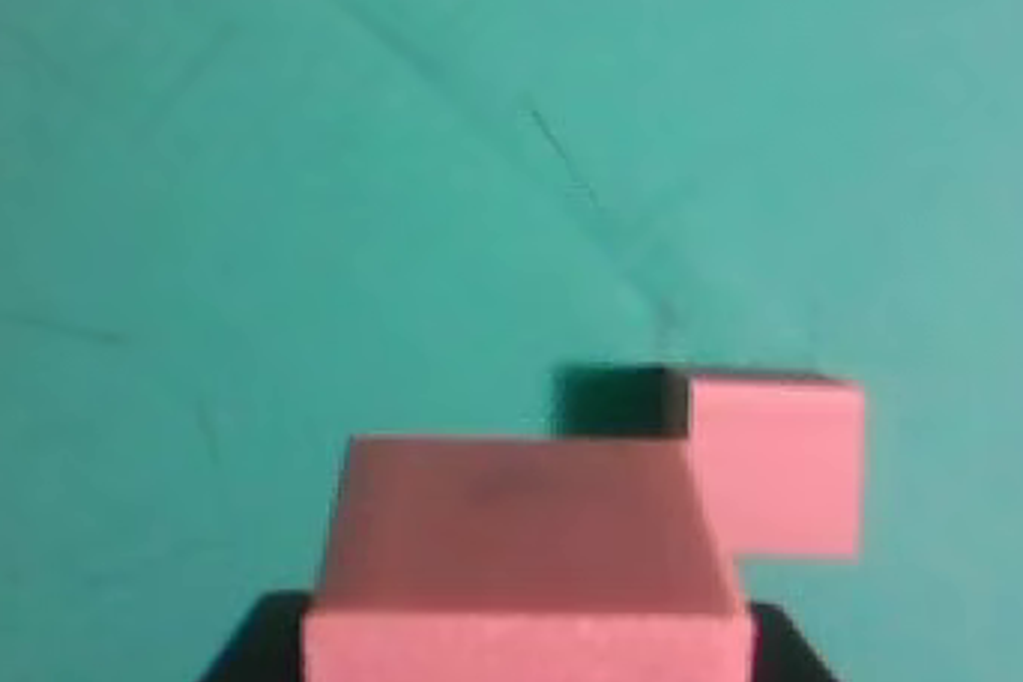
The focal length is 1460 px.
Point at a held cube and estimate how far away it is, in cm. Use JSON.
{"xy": [779, 462], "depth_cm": 25.0}
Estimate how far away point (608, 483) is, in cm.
12.2
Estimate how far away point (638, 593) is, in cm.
10.3
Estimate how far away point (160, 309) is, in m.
0.270
